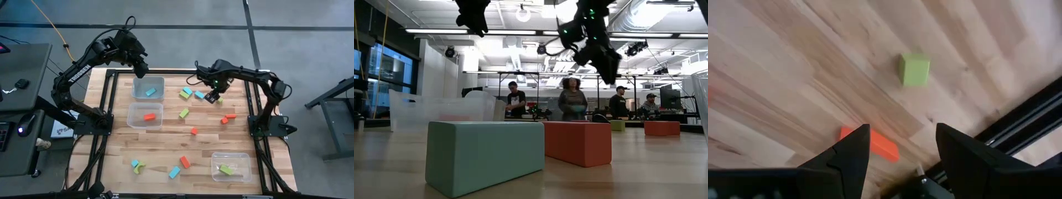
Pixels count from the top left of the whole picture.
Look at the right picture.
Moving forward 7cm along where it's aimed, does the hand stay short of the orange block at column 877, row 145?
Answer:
Yes
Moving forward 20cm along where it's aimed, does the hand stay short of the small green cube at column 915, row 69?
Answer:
No
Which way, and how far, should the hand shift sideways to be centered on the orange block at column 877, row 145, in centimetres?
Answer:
2.7 to the left
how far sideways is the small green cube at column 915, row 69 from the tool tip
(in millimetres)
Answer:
19 to the right
